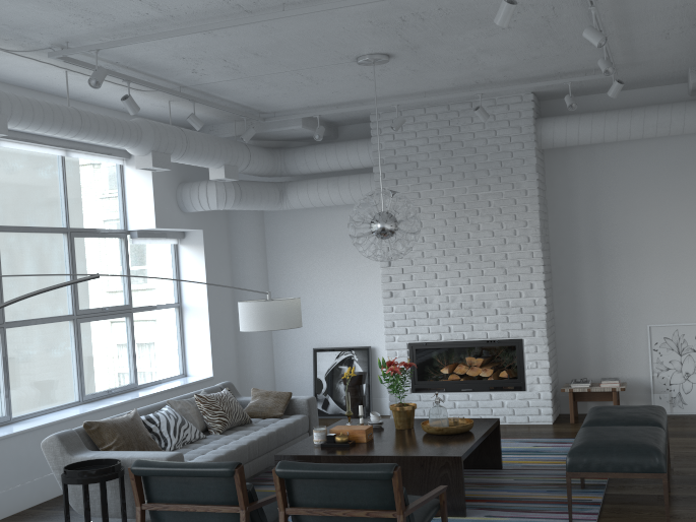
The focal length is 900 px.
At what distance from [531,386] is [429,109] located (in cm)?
293

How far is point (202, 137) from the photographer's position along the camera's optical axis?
823 centimetres

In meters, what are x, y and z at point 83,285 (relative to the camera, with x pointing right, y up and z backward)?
(-7.90, -0.75, -26.92)

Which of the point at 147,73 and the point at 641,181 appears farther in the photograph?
the point at 641,181

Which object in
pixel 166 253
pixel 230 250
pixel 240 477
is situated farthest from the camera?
pixel 166 253

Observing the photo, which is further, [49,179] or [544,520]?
[49,179]

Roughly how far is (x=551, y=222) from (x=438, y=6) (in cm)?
413

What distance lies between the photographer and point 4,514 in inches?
256

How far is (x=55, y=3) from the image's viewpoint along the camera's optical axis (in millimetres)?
5038

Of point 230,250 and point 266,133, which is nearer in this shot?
point 266,133

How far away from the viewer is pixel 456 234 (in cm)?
899

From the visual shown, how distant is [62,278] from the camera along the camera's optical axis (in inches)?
1031

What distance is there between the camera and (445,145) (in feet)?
29.6

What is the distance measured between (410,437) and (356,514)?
6.87 feet

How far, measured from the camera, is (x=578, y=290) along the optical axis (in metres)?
9.18

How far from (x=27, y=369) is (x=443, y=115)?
18626 mm

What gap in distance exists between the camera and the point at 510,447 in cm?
773

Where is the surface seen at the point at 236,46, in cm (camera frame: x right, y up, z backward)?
(-77, 148, -624)

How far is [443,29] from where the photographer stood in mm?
6184

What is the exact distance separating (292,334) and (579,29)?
16.7ft

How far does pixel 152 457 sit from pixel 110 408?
2317 mm

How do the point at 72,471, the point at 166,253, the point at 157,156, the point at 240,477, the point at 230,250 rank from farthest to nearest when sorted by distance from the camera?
the point at 166,253 > the point at 230,250 > the point at 157,156 > the point at 72,471 > the point at 240,477

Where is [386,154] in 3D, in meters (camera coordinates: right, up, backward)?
(0.39, 1.08, -9.23)
